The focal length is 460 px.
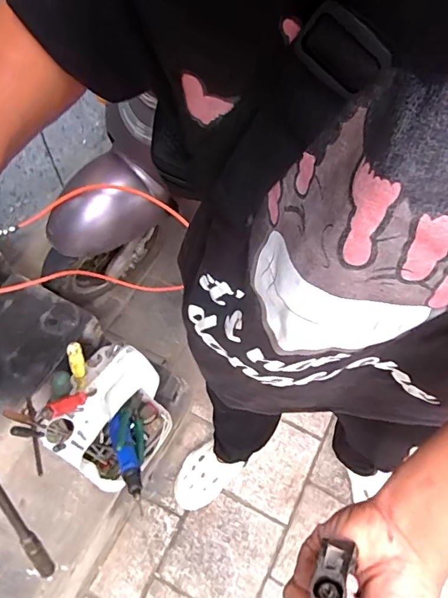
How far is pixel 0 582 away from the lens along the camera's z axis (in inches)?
37.85

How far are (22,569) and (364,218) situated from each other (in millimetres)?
1085

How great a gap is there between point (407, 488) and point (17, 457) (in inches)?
36.03

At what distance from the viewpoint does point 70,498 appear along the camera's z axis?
1.058m

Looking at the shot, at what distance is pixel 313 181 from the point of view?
0.264 metres

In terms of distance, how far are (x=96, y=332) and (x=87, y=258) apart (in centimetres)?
22.7

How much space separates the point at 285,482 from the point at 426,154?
119.3cm

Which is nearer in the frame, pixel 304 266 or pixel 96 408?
pixel 304 266

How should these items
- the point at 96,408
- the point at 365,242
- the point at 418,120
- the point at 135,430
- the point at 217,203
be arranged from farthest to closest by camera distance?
the point at 135,430 > the point at 96,408 > the point at 217,203 > the point at 365,242 > the point at 418,120

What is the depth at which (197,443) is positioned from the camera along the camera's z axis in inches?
50.27

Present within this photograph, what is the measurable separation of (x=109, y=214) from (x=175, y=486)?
28.33 inches

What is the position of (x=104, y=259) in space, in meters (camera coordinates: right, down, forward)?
(-0.333, -0.109, 1.290)

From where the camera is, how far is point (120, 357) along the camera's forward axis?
87.4 cm

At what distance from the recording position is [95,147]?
5.467ft

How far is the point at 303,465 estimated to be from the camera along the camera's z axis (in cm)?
126.7

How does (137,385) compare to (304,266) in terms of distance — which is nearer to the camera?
(304,266)

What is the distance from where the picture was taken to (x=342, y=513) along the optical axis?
359 mm

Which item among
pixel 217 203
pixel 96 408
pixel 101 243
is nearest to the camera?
pixel 217 203

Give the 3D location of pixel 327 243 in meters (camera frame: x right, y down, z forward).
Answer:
(0.055, -0.030, 0.248)

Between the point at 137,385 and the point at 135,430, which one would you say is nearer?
the point at 137,385

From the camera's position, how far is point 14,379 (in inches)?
41.80

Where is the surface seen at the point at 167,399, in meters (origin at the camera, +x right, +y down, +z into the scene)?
(-0.146, 0.258, 1.187)

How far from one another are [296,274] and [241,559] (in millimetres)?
1089
